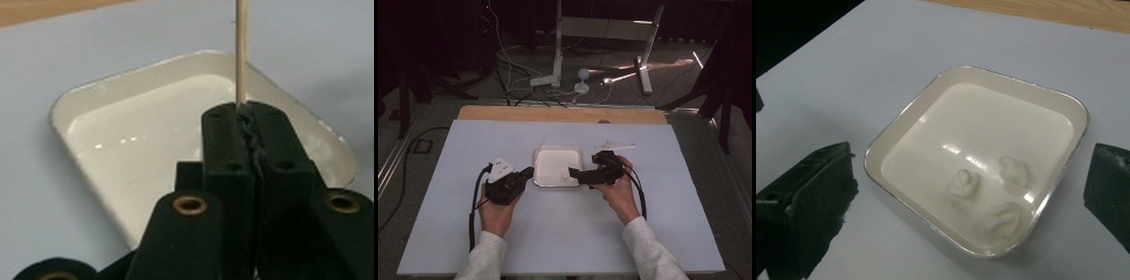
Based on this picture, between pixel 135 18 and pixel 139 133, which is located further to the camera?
pixel 135 18

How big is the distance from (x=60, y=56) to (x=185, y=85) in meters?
0.10

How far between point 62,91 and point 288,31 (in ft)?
0.72

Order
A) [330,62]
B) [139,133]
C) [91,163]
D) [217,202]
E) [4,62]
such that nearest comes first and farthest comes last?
[217,202], [91,163], [139,133], [4,62], [330,62]

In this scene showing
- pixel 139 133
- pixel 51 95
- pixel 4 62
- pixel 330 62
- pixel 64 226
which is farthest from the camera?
pixel 330 62

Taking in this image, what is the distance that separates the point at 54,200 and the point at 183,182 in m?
0.16

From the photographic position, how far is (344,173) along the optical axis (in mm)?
253

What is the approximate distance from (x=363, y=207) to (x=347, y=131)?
0.24 meters

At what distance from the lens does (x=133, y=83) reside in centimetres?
29.4

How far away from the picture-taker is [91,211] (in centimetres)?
22.9

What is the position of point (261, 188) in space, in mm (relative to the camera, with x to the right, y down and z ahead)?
(14, 9, 79)

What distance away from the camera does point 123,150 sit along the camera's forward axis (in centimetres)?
26.1

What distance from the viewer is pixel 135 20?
1.244 ft

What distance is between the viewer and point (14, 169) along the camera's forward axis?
0.24 metres

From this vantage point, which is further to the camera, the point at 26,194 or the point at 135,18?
the point at 135,18

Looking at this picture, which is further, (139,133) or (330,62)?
(330,62)

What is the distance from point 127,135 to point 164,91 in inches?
2.07

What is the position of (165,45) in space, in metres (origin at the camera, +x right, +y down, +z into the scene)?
(-0.018, -0.081, 0.353)

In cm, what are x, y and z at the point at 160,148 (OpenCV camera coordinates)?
(-1.7, 0.5, 26.6)

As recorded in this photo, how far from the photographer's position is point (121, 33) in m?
0.36

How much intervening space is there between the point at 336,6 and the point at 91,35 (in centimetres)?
26.6

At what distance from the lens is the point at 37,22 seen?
359 millimetres

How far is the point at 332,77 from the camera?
0.34 meters
